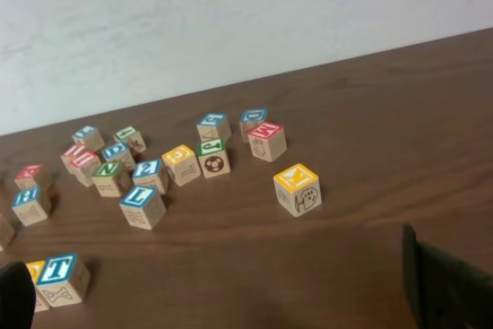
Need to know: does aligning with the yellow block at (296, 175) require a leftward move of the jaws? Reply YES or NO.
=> NO
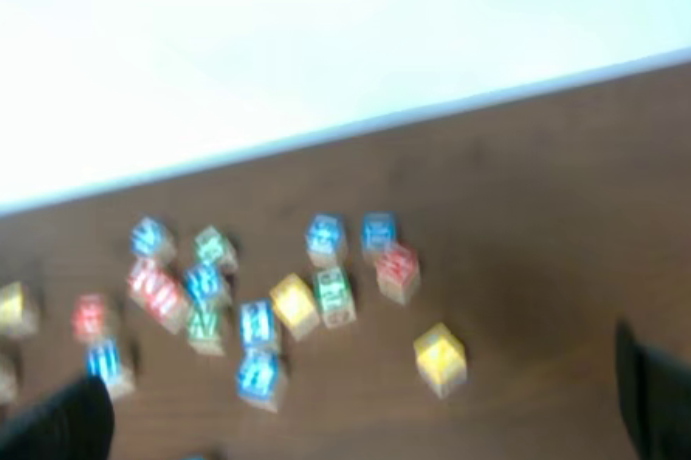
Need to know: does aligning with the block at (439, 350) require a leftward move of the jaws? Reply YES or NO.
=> NO
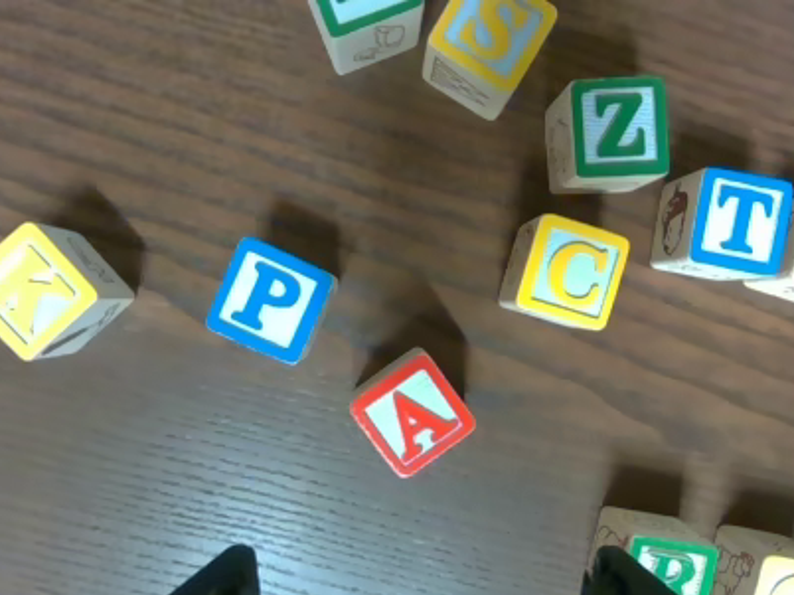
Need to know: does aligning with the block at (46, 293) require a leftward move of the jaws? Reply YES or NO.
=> YES
